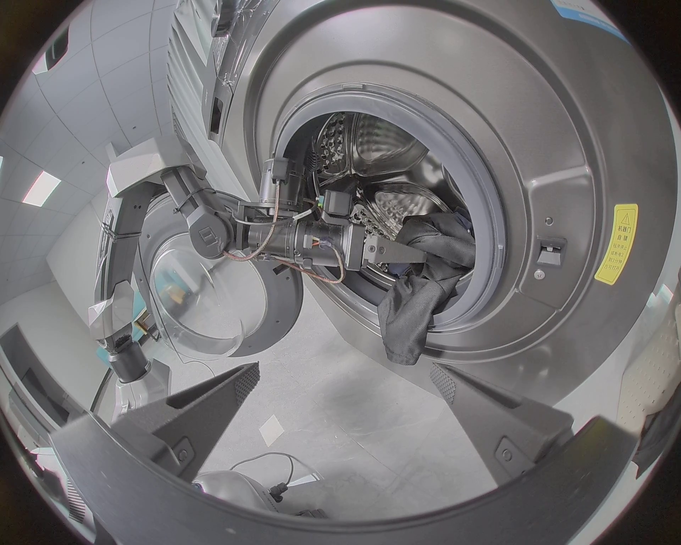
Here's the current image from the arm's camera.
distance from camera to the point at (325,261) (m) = 0.217
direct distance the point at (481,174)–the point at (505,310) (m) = 0.124
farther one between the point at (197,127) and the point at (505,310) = point at (197,127)
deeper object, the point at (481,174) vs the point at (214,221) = point at (214,221)
